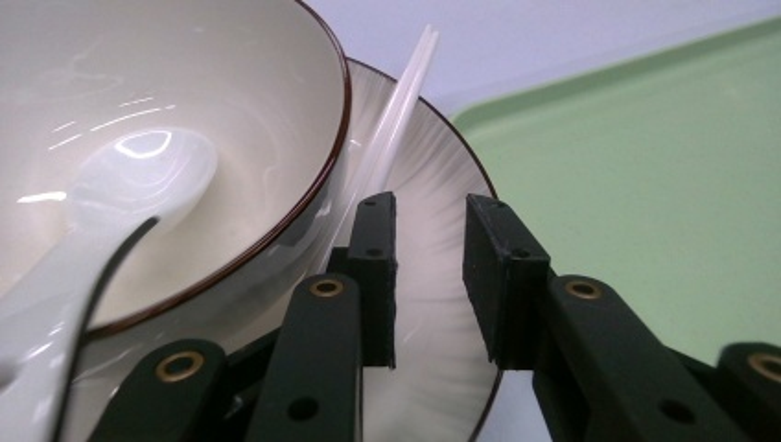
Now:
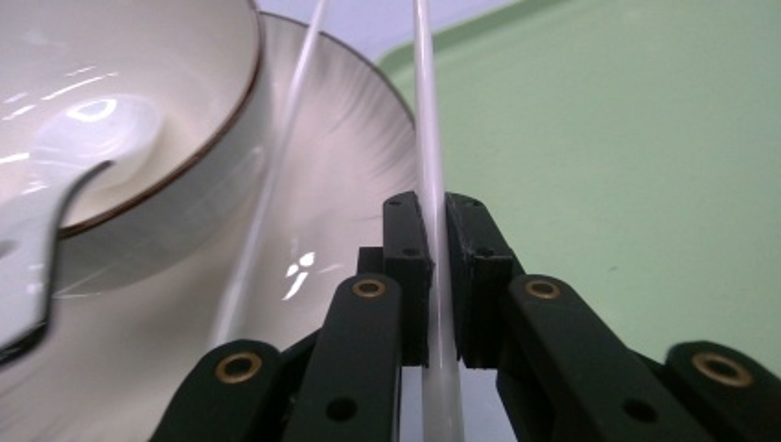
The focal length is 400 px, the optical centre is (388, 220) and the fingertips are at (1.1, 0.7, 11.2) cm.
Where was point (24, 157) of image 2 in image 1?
[61, 197]
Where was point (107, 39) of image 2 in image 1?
[171, 71]
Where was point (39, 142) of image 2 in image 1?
[81, 178]
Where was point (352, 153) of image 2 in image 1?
[417, 219]
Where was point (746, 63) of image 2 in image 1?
out of view
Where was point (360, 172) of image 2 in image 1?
[423, 243]
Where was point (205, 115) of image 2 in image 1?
[267, 162]
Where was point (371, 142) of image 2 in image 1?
[441, 210]
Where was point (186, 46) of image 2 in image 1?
[256, 87]
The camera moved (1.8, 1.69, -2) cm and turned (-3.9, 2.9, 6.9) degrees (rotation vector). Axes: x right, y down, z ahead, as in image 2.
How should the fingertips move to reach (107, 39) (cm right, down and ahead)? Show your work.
Match in image 1: (171, 71)
Lens distortion: small
With the camera's turn undone = (171, 71) rotated by (3.9, -2.9, -6.9) degrees = (119, 64)
Parallax in y = 64 − 39 = 25 px
Pixels from centre = 64 − 220 = -156 px
Depth = (focal length × move down − pixels from centre × move ahead) / parallax = (400 × 1.69 − (-156) × (-2)) / 25 = (676 − 312) / 25 = 364 / 25 = 14.6 cm
Right of the camera ≈ -10.4 cm
Down from the camera ≈ -6.7 cm
Offset = (right, down, depth) − fingertips = (-10.4, -6.7, 14.6) − (1.1, 0.7, 11.2) = (-11.5, -7.4, 3.4) cm
If I closed now, would that point be between the fingertips? no
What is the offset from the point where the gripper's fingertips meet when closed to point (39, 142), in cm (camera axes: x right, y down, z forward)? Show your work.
Match in image 1: (81, 178)
Lens distortion: small
With the camera's turn undone = (81, 178) rotated by (3.9, -2.9, -6.9) degrees = (41, 188)
Parallax in y = 188 − 142 = 46 px
Pixels from centre = 188 − 220 = -32 px
Depth = (focal length × move down − pixels from centre × move ahead) / parallax = (400 × 1.69 − (-32) × (-2)) / 46 = (676 − 64) / 46 = 612 / 46 = 13.3 cm
Right of the camera = (x − centre x) × depth / focal length = (39 − 388) × 13.3 / 400 = -11.6 cm
Down from the camera = (y − centre y) × depth / focal length = (142 − 220) × 13.3 / 400 = -2.6 cm
Offset = (right, down, depth) − fingertips = (-11.6, -2.6, 13.3) − (1.1, 0.7, 11.2) = (-12.7, -3.3, 2.1) cm
If I closed now, would that point be between the fingertips? no
